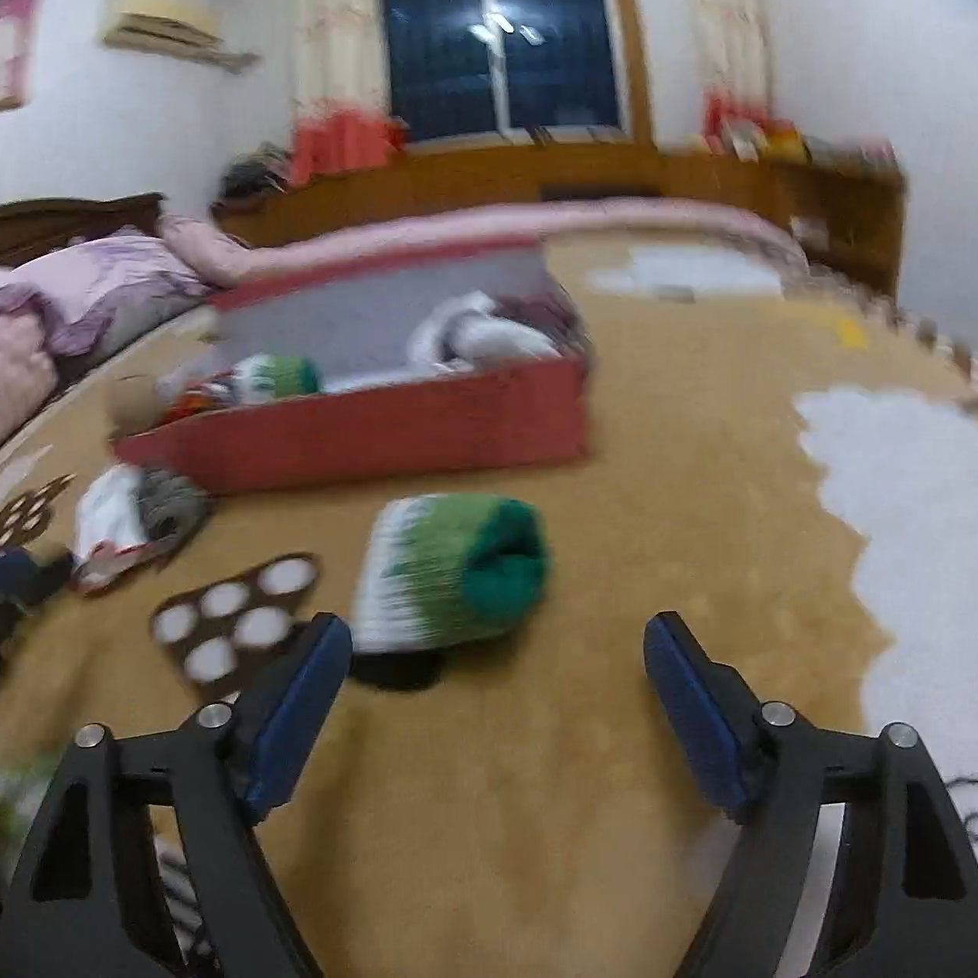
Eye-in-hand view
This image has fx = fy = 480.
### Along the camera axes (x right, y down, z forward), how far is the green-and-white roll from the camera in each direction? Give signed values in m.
(-0.132, -0.070, 0.258)

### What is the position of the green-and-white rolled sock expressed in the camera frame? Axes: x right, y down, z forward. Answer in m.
(-0.012, 0.021, 0.119)

